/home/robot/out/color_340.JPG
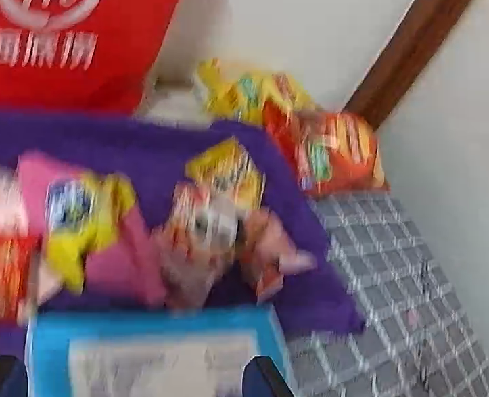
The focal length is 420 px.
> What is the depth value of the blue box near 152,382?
About 19.7 cm
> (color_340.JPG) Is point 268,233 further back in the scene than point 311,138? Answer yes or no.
No
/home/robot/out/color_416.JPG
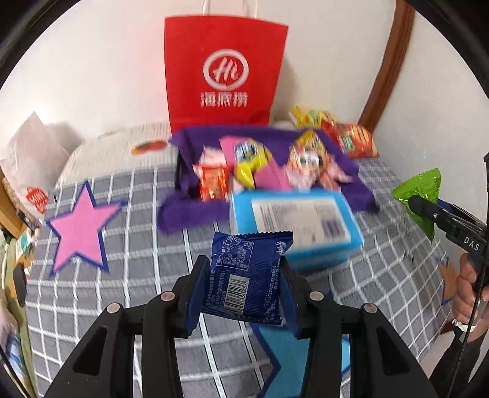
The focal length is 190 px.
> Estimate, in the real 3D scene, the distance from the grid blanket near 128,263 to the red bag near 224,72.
About 35.3 cm
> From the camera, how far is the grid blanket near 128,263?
About 20.0 cm
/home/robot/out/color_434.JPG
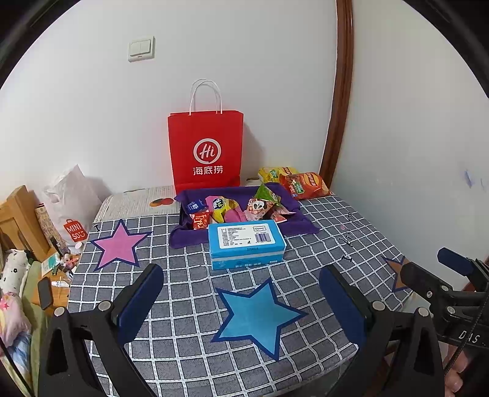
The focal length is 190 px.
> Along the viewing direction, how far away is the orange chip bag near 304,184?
About 63.7 cm
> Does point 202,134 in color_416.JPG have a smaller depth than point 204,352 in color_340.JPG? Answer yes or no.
No
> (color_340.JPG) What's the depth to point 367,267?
About 44.9 cm
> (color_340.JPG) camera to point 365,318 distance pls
About 39.2 cm
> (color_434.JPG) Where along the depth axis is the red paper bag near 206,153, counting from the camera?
About 54.8 cm
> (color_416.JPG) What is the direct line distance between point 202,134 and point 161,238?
About 22.4 cm
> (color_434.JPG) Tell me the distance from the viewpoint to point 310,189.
About 63.5 cm
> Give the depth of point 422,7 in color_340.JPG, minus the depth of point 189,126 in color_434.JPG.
12.6 cm
